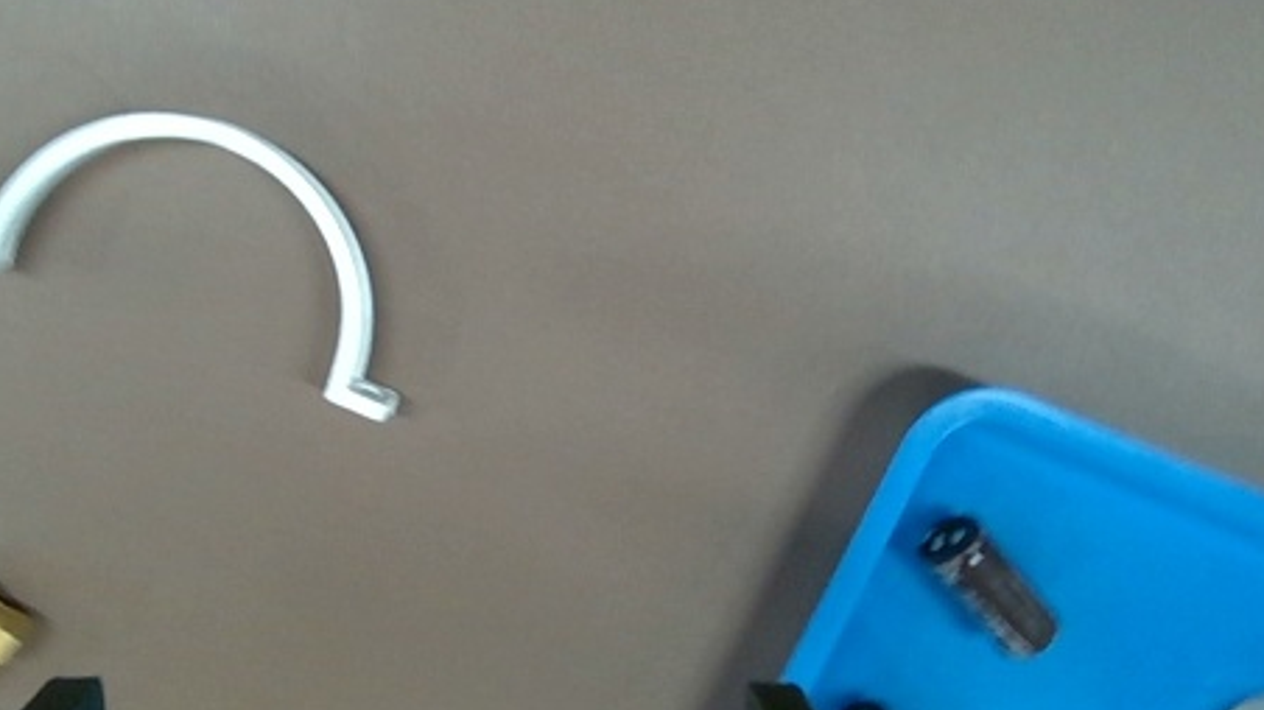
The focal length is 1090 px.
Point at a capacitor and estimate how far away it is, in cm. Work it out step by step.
Pixel: (960, 549)
Opposite edges: (937, 528), (1046, 644)
Apparent span = sqrt((1046 - 937)^2 + (644 - 528)^2) = 159 px
True span: about 6.7 cm
Distance = focal length * true span / apparent span = 1090 * 6.7 / 159 = 45.9 cm
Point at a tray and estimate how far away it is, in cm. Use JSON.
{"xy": [1201, 596], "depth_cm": 48.7}
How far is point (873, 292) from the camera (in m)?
0.46
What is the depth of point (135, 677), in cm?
49.8
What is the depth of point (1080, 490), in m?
0.48
